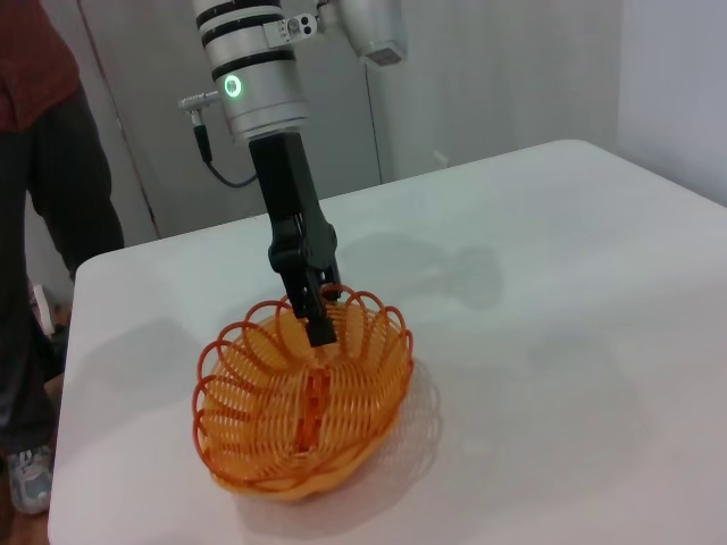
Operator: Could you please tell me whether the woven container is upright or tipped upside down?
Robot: It is upright, with its open side facing up.
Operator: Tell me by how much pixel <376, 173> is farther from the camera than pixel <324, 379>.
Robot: Roughly 166.9 cm.
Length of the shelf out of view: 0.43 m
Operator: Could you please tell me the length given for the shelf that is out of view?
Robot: 0.43 m
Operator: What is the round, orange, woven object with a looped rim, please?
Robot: A wicker-style basket
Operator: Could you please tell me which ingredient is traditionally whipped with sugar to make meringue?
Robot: Egg whites
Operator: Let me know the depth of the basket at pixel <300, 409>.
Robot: Roughly 42.9 cm.
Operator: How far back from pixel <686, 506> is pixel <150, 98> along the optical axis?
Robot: Roughly 150.7 cm.
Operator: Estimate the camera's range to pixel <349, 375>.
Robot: Roughly 44.9 cm.
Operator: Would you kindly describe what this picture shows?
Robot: A robot arm with a black gripper reaches into an orange woven basket on a white table, while a person stands at the left edge.
